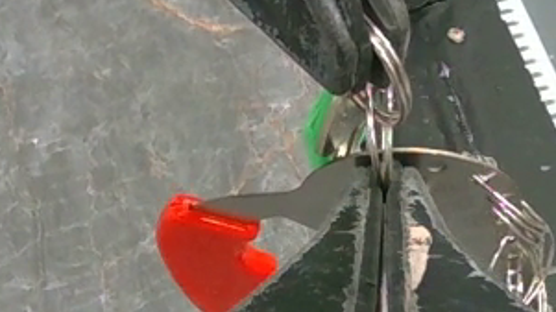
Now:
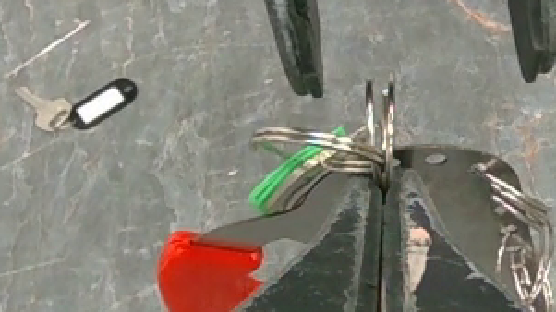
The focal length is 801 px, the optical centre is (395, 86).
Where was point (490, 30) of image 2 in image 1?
[218, 34]
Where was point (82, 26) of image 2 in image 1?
out of view
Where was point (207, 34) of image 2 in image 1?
out of view
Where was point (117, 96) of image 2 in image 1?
out of view
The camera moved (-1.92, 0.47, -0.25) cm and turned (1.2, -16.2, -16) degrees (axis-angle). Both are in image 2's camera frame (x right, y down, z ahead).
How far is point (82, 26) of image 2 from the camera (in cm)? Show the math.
In image 1: out of view, so can't triangulate
Depth by eye ≈ 58.7 cm
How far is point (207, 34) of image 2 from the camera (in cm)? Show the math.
In image 1: out of view, so can't triangulate
Depth by eye ≈ 57.2 cm
